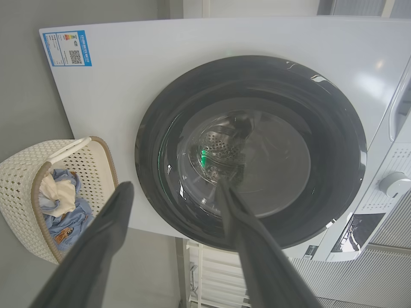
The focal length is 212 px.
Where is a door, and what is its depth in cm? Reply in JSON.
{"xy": [335, 141], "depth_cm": 36.7}
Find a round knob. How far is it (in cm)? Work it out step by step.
Location: (395, 184)
Endpoints: (386, 194), (404, 174)
Size in the image = sqrt((404 - 386)**2 + (194 - 174)**2) = 27 px
Actual size ~ 5.0 cm
Distance from the camera = focal length * actual size / size in the image = 212 * 5.0 / 27 = 39.3 cm
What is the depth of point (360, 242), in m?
0.504
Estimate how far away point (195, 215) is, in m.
0.549
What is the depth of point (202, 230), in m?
0.556
